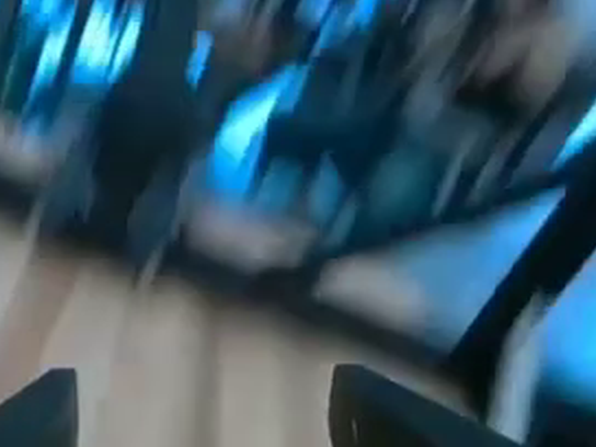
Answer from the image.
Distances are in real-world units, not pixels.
range pixel <264, 299> to pixel <231, 406> - 15.1 centimetres.
depth at pixel <182, 336> - 55.3 centimetres.
farther object (pixel <553, 432> | pixel <77, 274>) - Pixel <553, 432>.
